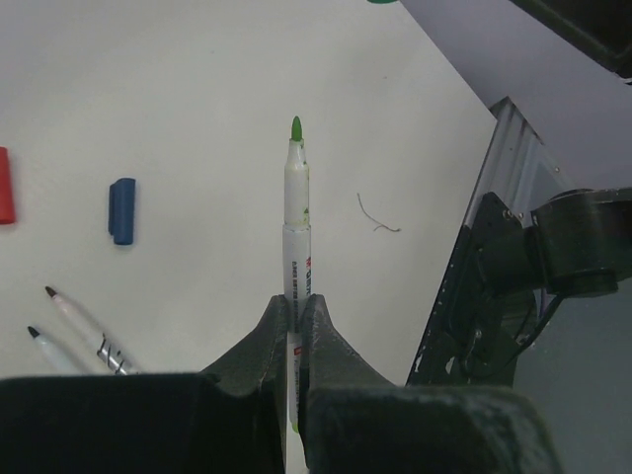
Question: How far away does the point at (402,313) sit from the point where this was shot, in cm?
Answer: 35.0 centimeters.

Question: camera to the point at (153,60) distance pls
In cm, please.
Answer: 28.0 centimeters or so.

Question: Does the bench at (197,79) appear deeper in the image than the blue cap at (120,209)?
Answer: Yep

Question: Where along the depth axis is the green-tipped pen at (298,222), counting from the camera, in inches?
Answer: 5.1 inches from the camera.

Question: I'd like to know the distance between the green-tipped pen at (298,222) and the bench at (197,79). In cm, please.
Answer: Estimated: 22.3 centimeters.

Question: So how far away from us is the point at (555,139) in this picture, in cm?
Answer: I'd estimate 58.7 centimeters.

